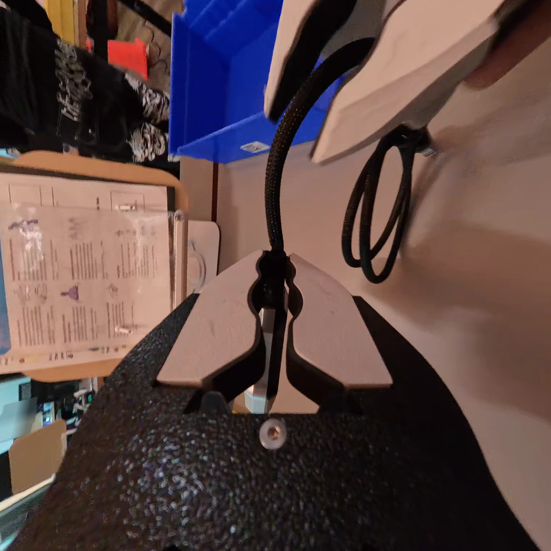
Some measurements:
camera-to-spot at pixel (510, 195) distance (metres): 0.193
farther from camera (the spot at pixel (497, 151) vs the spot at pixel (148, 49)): spot at pixel (148, 49)
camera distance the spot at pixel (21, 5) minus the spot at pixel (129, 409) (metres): 0.867
